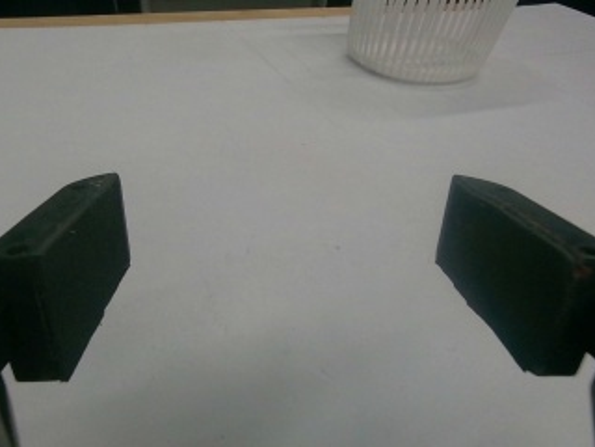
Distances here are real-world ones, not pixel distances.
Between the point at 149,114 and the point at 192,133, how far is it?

3.5 centimetres.

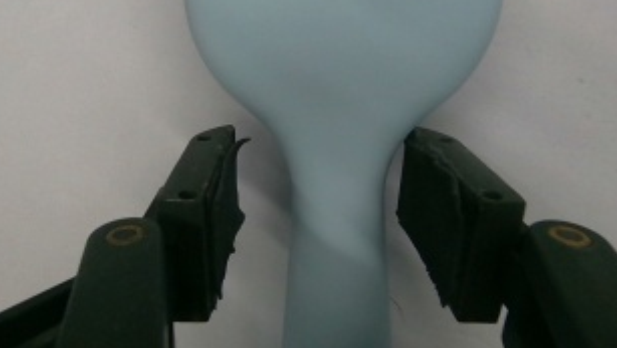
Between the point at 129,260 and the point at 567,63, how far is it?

12.8 centimetres.

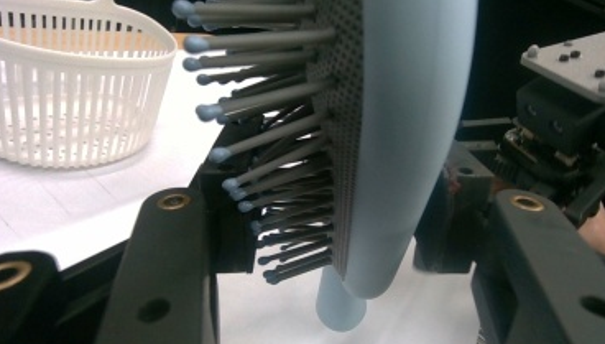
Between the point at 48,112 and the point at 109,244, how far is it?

9.3 centimetres.

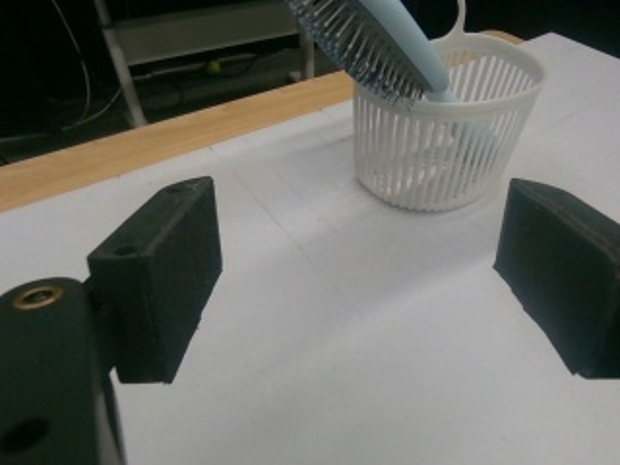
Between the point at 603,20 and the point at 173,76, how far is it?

178.5 centimetres.

